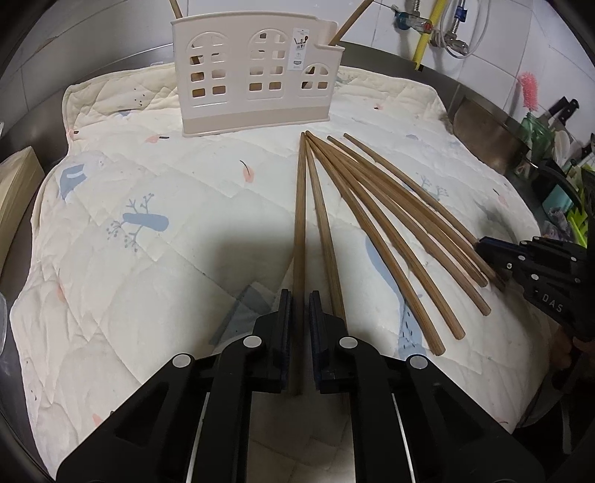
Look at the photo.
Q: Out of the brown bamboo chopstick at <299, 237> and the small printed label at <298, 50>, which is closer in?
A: the brown bamboo chopstick
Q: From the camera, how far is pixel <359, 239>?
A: 157 millimetres
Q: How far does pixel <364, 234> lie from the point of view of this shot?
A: 161 millimetres
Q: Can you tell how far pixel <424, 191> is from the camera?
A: 197 millimetres
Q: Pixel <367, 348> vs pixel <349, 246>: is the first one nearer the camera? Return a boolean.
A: true
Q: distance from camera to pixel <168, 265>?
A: 127 millimetres
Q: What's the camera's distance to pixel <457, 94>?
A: 410 millimetres
